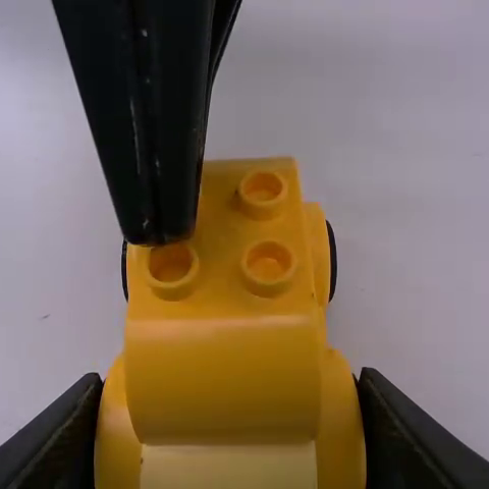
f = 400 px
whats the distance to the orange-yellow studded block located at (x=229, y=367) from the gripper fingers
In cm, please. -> Around 2.7 centimetres, I'd say.
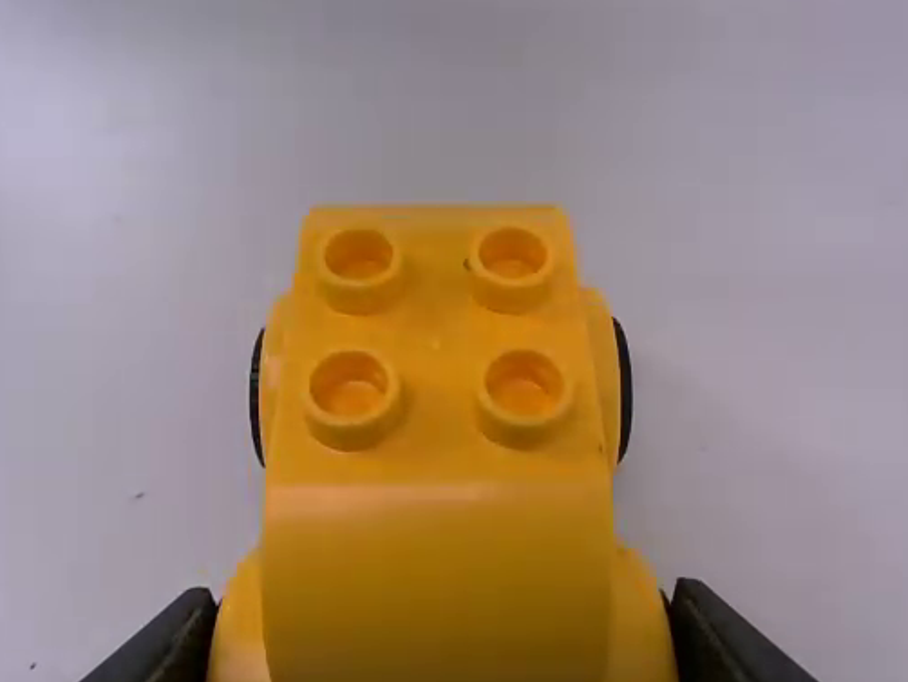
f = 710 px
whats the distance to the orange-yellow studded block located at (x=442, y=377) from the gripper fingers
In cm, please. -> Around 3.7 centimetres, I'd say.
